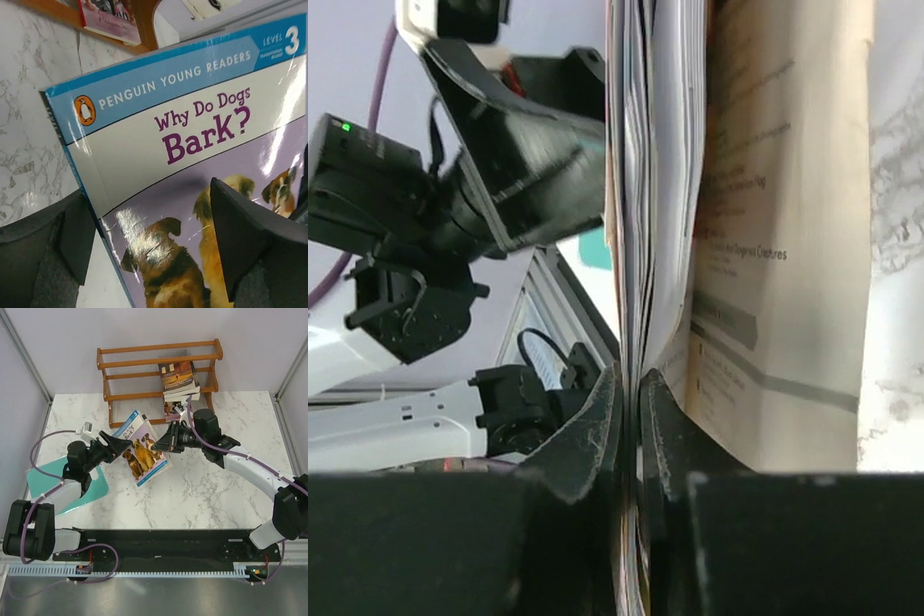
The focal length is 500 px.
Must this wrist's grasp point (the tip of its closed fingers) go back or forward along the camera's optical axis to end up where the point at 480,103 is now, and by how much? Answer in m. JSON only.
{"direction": "forward", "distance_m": 0.073}

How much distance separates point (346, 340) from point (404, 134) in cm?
36.6

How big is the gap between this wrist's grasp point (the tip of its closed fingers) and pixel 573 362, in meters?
0.502

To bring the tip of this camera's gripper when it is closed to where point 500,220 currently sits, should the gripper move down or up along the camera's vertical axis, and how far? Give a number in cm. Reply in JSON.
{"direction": "up", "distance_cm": 6.0}

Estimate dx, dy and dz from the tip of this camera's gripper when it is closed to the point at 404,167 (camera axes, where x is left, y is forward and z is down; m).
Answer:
(0.127, 0.145, -0.102)

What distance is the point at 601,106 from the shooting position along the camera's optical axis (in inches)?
11.12

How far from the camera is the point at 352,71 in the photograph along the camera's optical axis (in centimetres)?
56.1

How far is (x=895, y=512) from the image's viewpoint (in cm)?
3.1

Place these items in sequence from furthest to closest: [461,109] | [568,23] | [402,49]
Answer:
[568,23], [402,49], [461,109]

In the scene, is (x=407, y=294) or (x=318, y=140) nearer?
(x=318, y=140)

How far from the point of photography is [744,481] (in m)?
0.038

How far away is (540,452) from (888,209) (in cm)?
31.1

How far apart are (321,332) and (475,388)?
17.8 cm

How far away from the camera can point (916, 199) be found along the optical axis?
30.1cm

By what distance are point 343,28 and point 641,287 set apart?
58.1cm

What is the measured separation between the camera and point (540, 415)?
1.651 feet

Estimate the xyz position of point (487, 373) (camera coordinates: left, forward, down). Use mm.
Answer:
(130, 519, 68)

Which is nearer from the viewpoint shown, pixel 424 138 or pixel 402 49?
pixel 402 49

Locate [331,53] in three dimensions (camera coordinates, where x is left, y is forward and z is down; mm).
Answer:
(302, 545, -271)

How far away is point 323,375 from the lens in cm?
36.3

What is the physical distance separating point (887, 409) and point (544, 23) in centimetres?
56.6

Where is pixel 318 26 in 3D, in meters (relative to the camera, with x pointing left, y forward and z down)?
(0.305, 0.527, -0.290)

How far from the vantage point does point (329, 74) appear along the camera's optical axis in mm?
555

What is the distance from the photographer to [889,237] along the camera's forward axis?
1.031ft

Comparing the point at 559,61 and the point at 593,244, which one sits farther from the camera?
the point at 593,244

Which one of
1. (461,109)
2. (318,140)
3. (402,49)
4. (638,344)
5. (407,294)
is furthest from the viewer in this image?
(402,49)

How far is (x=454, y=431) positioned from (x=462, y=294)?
178 mm
